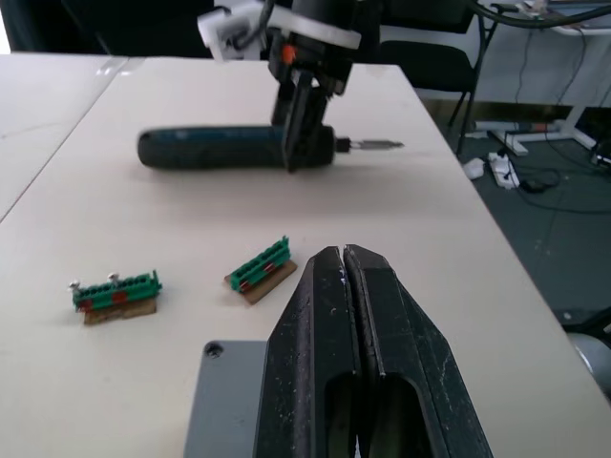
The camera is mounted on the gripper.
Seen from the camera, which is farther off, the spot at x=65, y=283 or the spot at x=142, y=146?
Of the spot at x=65, y=283 and the spot at x=142, y=146, the one sitting further away is the spot at x=142, y=146.
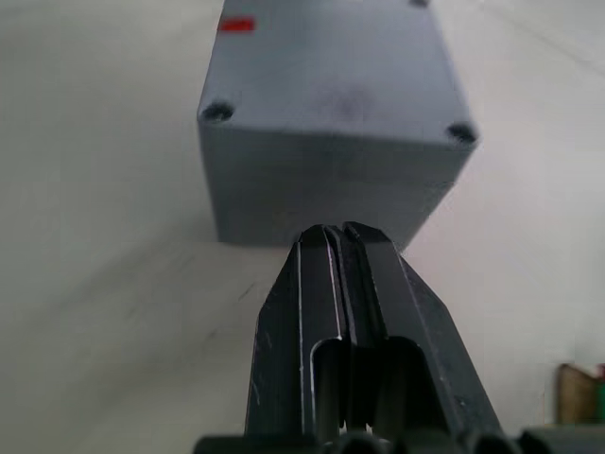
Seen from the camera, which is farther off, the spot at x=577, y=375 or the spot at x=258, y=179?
Of the spot at x=577, y=375 and the spot at x=258, y=179, the one sitting further away is the spot at x=577, y=375.
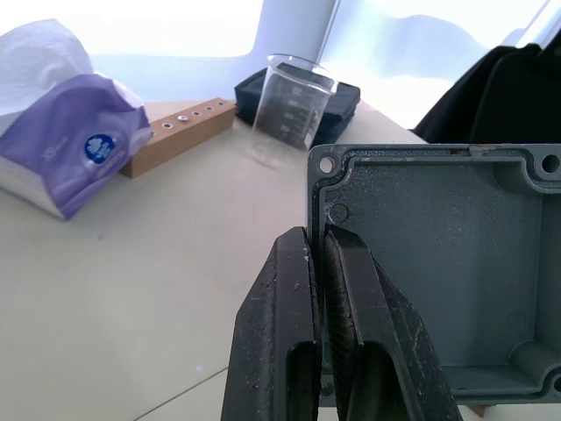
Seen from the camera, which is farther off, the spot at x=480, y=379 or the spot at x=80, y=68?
Of the spot at x=480, y=379 and the spot at x=80, y=68, the one sitting further away is the spot at x=80, y=68.
